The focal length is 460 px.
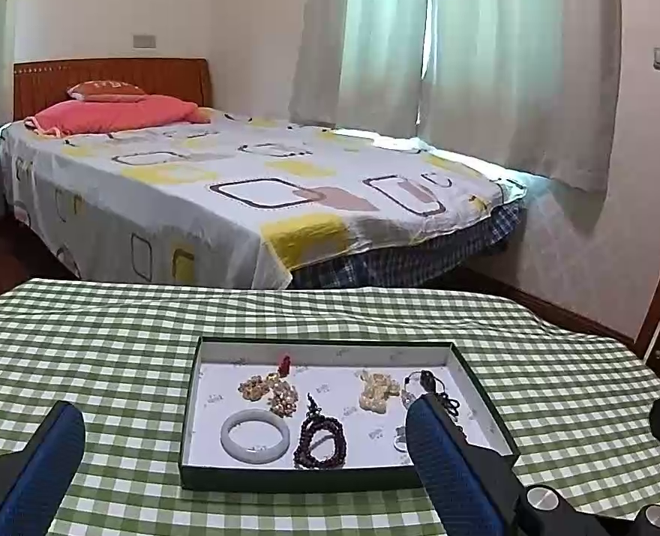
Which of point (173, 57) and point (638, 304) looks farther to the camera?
point (173, 57)

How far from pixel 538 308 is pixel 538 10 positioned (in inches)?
50.22

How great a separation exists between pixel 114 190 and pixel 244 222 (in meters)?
0.51

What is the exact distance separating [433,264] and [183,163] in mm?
808

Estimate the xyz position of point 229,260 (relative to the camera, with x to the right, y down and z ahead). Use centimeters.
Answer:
(-19.0, -1.5, 85.9)

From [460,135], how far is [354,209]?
1120 mm

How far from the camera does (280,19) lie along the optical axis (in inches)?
97.17

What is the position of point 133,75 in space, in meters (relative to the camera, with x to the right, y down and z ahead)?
(-1.178, -1.224, 2.499)

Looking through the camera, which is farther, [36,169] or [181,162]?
[36,169]

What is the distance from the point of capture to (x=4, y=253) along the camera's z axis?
185.7 centimetres

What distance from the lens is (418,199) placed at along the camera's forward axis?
1381 mm

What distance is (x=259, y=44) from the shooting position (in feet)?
8.58

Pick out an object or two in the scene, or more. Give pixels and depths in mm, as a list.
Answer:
- red pillow (113,114): 2025 mm
- bed (256,187): 1092 mm
- table (106,352): 528 mm
- shallow dark-rimmed tray (301,481): 372 mm

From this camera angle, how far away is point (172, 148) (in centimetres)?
156.1

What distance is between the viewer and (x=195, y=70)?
2846 millimetres

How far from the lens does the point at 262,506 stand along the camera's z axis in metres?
0.36

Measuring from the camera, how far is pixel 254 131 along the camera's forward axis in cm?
216.0

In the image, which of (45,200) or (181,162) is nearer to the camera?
(181,162)
